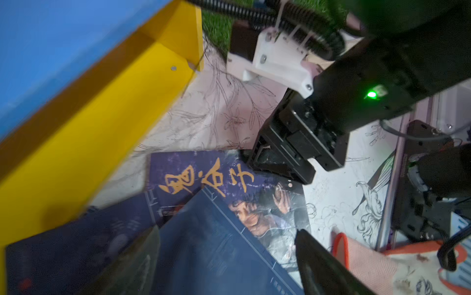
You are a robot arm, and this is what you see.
Along the tool axis, the dark portrait book at (264,198) sits beyond the tool tip by eleven centimetres.
Compared with the jaws, the dark portrait book at (264,198) is off to the right.
